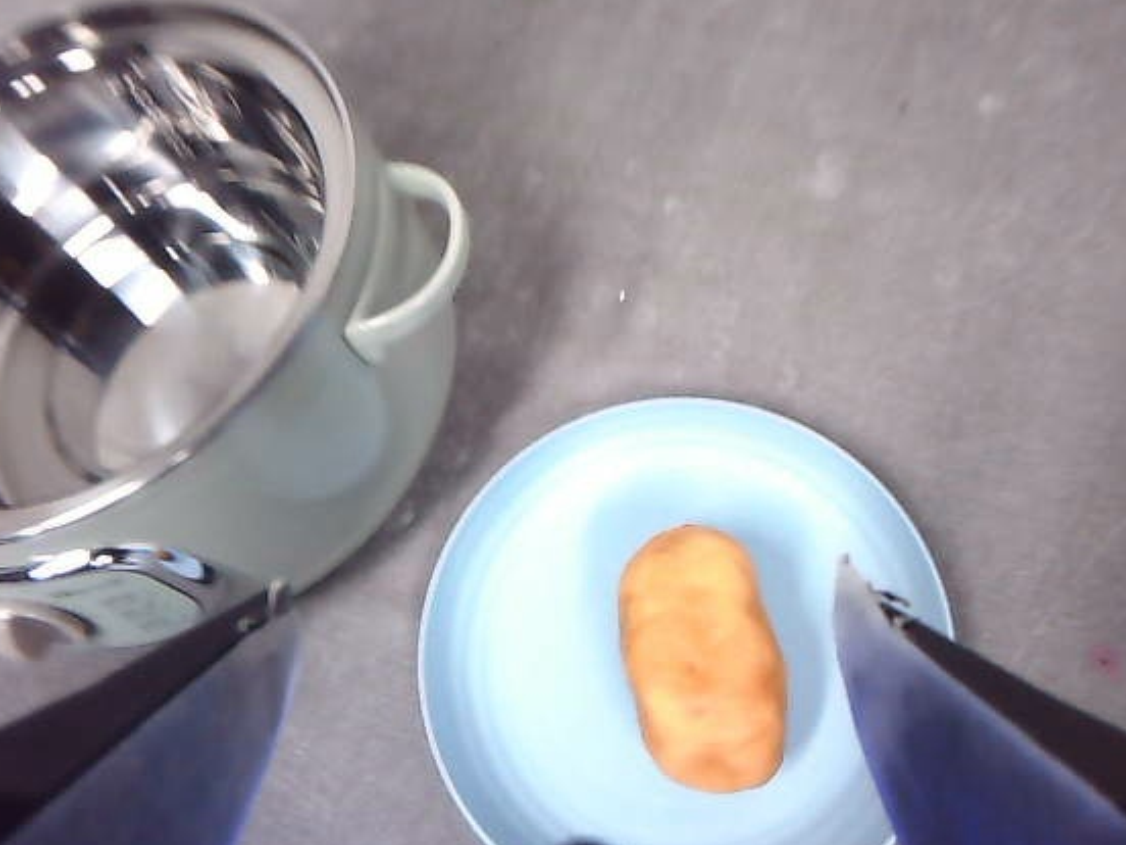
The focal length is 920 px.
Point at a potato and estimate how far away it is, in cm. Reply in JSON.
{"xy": [702, 654], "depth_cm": 31.2}
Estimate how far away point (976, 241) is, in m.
0.422
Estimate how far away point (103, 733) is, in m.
0.072
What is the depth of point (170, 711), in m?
0.079
